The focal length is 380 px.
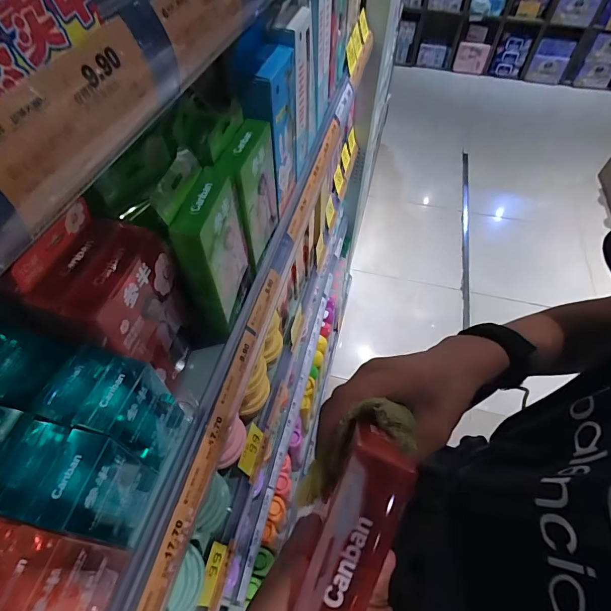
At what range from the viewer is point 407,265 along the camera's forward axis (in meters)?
2.11

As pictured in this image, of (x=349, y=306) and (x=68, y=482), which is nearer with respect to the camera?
(x=68, y=482)

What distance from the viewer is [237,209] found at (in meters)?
0.36

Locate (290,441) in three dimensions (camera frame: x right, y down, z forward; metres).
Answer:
(-0.039, 0.352, 0.984)

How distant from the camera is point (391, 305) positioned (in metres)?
1.87

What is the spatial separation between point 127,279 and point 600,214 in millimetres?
2798

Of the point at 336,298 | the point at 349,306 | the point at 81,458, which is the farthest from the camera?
the point at 349,306

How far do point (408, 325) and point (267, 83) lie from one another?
1.61 m

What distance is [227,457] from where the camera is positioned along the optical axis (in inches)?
22.01

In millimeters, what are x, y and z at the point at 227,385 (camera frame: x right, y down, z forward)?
(-79, 81, 384)

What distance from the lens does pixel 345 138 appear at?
113.1cm

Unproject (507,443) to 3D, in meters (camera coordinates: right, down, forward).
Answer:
(0.186, 0.127, 0.349)

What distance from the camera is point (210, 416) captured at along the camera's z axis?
363 mm

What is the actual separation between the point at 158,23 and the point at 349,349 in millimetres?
1650

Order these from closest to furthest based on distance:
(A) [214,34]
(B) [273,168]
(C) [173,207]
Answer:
(A) [214,34]
(C) [173,207]
(B) [273,168]

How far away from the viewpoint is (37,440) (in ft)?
0.78

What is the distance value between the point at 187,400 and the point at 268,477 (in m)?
0.58

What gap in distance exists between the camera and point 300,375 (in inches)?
41.18

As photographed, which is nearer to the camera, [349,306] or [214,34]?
[214,34]

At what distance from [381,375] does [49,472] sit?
0.22 metres

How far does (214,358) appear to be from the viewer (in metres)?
0.39

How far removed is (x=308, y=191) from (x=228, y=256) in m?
0.27
